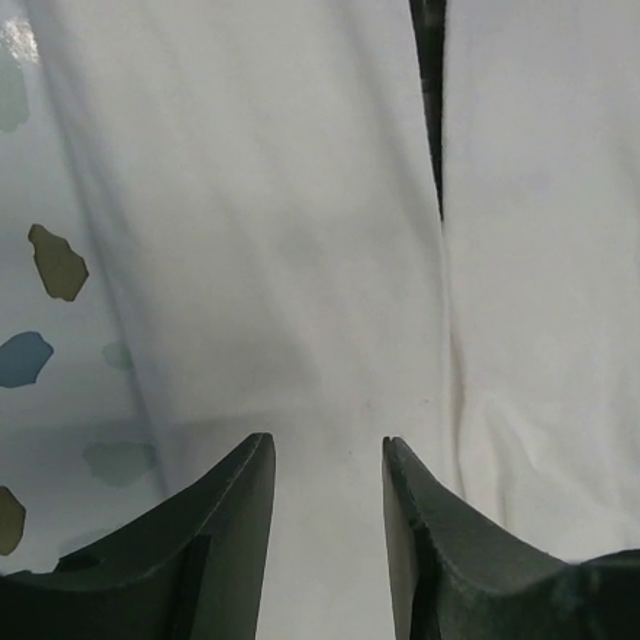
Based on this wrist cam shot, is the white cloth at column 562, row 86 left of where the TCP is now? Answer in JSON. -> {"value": false}
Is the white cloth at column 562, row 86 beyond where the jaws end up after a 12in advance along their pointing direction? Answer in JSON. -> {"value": false}
